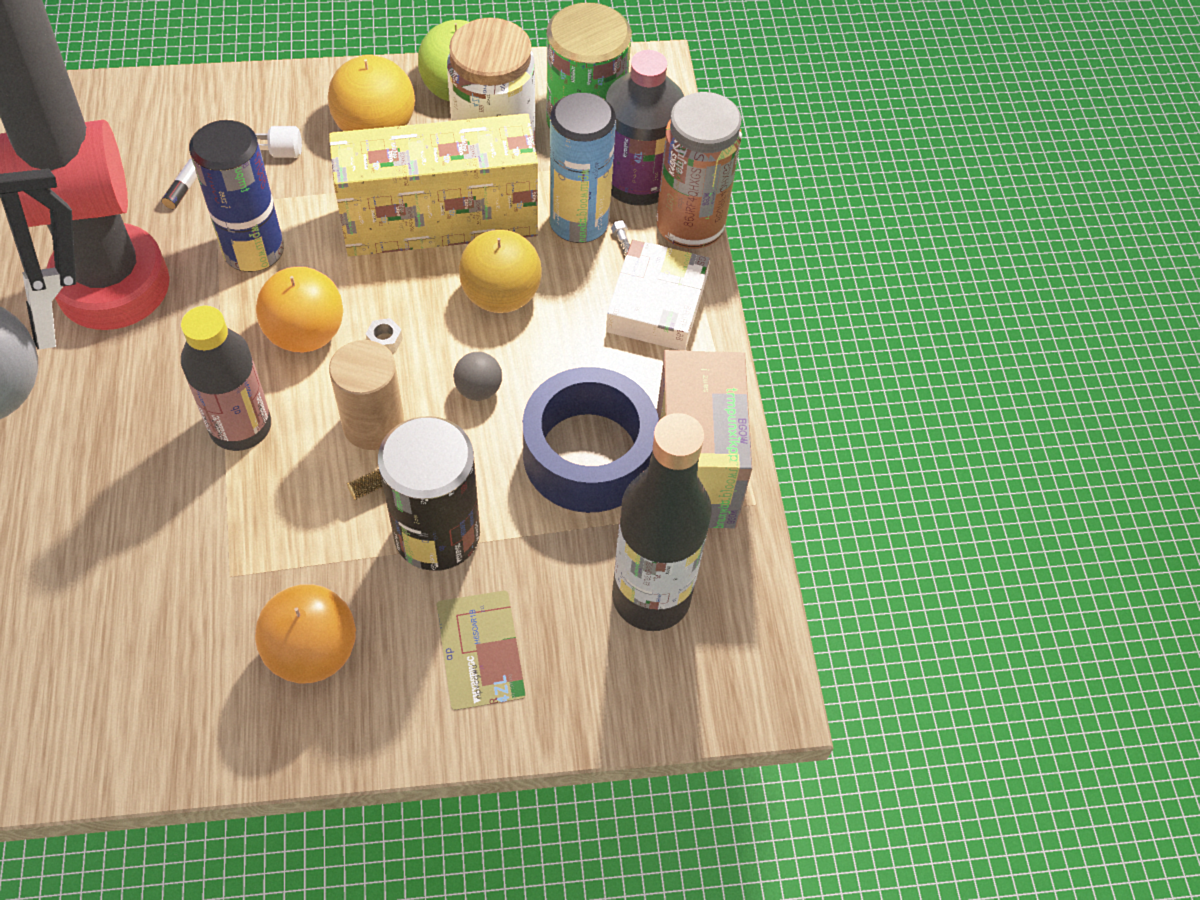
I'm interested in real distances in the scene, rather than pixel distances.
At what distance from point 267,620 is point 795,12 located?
5.939ft

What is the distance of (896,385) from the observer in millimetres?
1969

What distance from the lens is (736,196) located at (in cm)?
214.7

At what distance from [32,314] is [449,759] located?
41.8cm

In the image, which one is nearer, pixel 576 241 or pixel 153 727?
pixel 153 727

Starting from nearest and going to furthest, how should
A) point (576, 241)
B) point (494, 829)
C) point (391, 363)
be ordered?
point (391, 363) → point (576, 241) → point (494, 829)

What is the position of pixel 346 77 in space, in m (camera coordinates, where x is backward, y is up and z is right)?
(-1.170, 0.328, -0.223)

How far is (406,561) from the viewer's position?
39.60 inches

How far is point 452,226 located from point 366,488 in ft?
0.852

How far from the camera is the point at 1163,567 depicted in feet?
6.006

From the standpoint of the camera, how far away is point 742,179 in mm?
2166

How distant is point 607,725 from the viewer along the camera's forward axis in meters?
0.946

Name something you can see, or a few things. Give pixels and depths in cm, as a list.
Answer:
- can (237, 194): 105.4 cm

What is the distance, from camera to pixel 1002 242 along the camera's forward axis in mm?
2119

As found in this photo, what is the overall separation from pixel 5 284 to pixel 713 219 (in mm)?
604

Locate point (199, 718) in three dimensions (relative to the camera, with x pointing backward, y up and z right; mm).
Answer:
(-937, -190, -283)

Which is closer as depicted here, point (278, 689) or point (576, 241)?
point (278, 689)

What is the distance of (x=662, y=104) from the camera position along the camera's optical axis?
110.9cm
